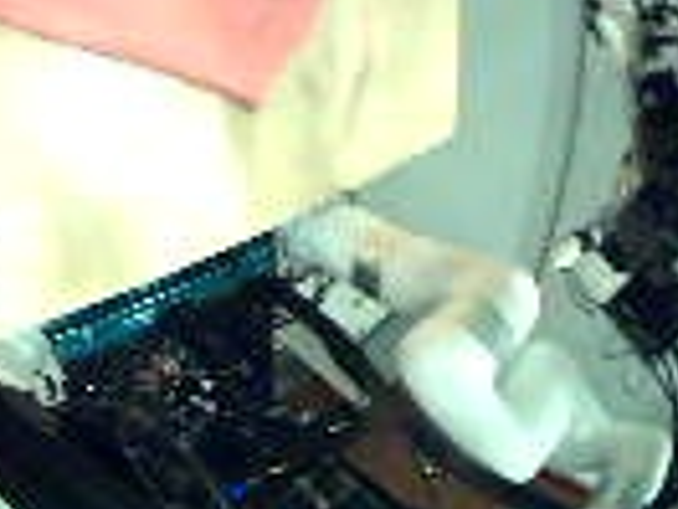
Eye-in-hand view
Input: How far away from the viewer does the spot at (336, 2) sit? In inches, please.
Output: 15.5 inches
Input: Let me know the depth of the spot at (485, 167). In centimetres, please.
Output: 122.8 centimetres
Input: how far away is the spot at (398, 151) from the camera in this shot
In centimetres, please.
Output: 61.3 centimetres
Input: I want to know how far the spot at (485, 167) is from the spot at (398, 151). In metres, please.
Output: 0.724 metres
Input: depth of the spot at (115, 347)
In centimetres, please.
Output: 44.0 centimetres
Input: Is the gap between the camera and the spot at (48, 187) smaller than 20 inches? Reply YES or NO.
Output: YES
